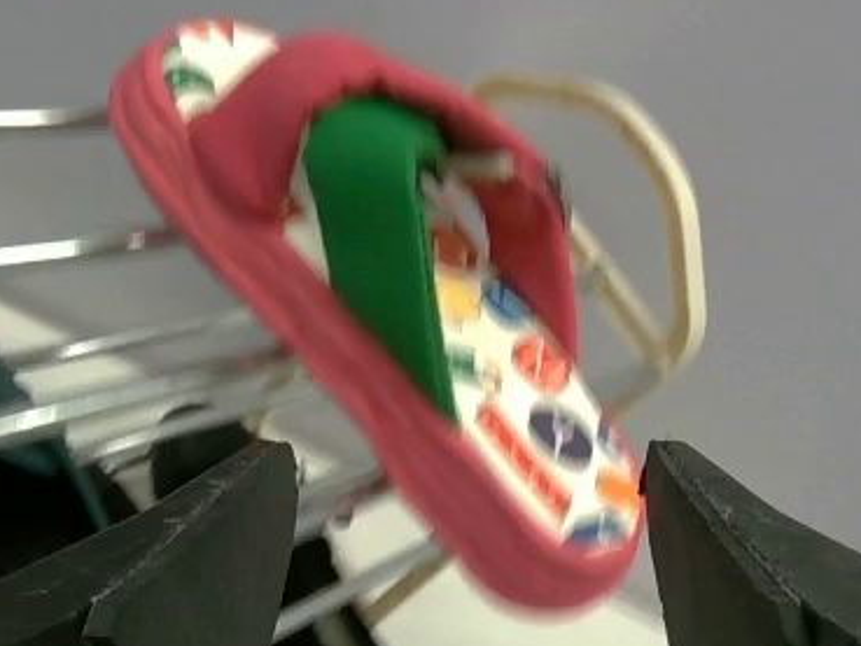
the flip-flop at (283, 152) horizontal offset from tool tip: 6.3 cm to the left.
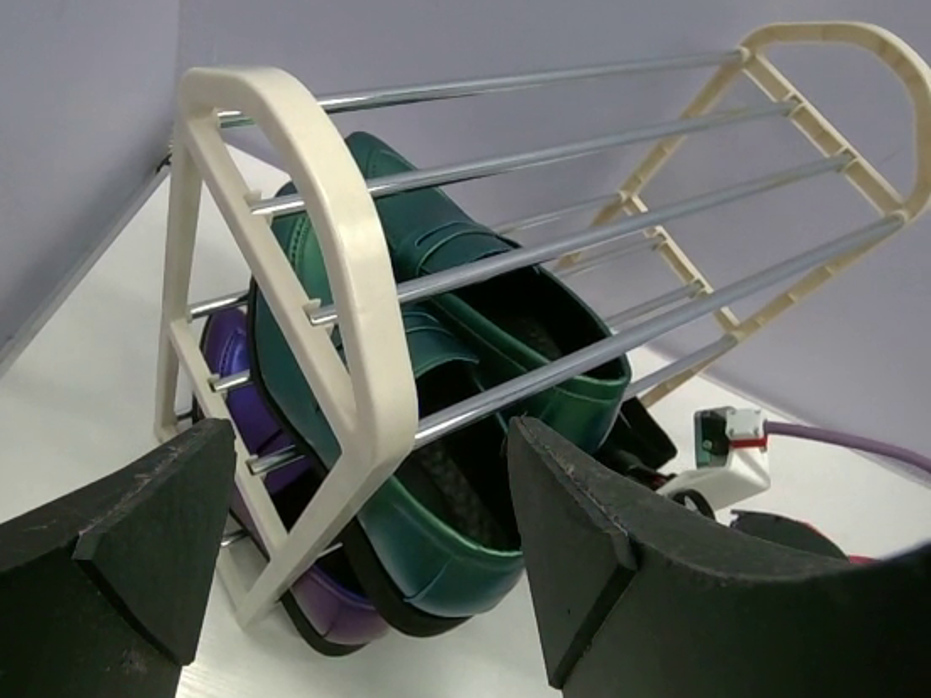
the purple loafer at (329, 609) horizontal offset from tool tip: 3.9 cm to the left.
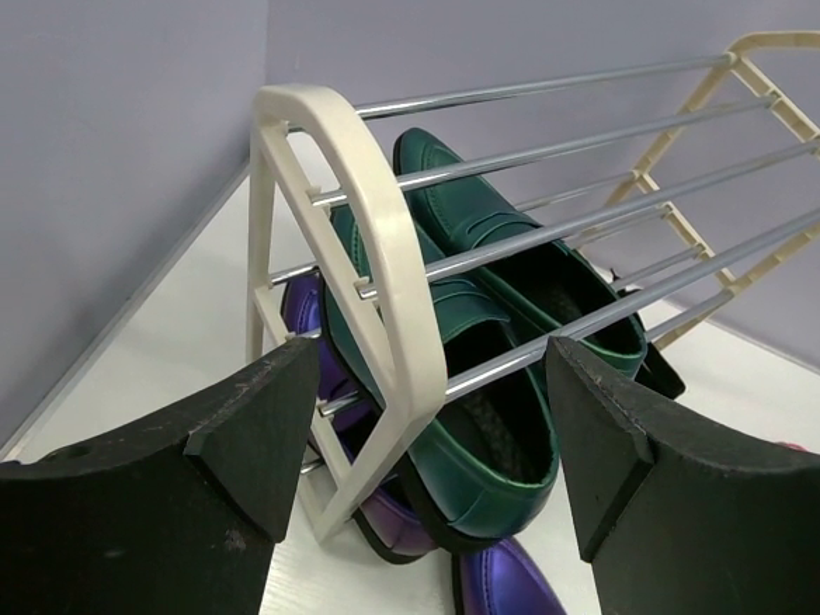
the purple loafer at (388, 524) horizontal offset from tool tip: 4.6 cm to the left.
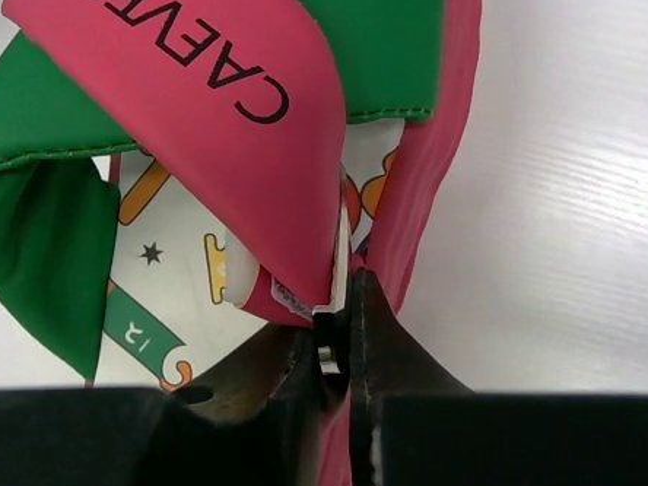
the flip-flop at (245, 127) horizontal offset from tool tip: 1.4 cm to the left.
